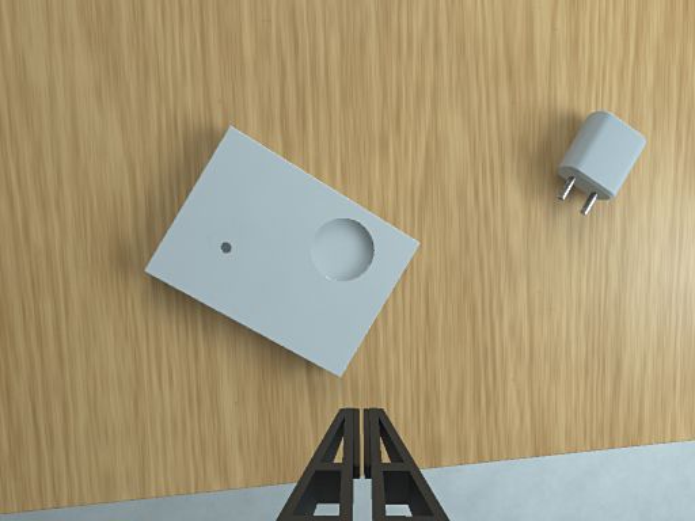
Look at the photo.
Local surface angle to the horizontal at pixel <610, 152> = 0°
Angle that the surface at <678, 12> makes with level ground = 0°
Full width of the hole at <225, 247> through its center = 7 mm
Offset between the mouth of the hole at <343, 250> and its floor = 4 mm
